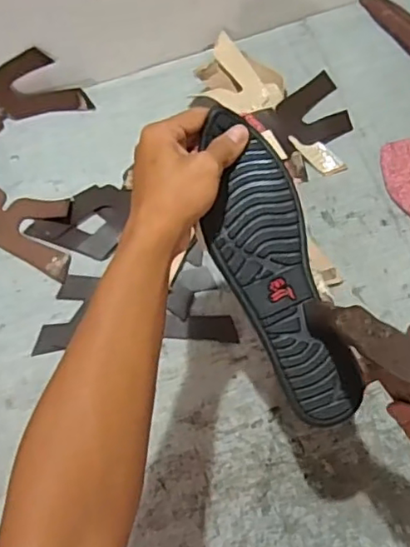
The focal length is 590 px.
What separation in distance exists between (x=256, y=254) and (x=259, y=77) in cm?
37.4

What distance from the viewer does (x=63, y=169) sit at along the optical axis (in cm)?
75.9

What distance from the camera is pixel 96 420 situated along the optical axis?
35.6 cm

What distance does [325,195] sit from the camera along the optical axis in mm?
698

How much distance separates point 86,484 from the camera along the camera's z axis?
1.107ft

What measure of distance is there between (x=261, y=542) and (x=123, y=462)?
0.878ft

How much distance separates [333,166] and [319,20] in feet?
0.75

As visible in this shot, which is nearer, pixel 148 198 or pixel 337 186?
pixel 148 198

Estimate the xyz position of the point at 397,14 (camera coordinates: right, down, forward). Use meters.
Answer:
(0.255, -0.339, 0.765)

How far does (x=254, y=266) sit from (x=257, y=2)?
45.3 cm

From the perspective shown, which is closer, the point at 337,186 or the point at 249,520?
the point at 249,520

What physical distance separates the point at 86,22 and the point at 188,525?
22.19 inches

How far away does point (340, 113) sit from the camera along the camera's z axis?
0.74 metres

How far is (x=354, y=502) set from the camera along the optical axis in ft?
1.83

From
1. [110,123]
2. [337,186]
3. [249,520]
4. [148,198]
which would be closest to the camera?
[148,198]

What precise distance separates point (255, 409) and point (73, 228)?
299mm

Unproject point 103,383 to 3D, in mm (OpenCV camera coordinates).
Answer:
(-59, 67, 366)

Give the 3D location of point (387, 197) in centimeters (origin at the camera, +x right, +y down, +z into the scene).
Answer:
(21.9, -9.0, 68.6)

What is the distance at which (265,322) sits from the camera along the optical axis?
44.9 centimetres

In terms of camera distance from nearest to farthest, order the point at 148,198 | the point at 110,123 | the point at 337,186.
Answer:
the point at 148,198
the point at 337,186
the point at 110,123

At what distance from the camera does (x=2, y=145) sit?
2.558ft

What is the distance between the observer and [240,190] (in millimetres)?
465
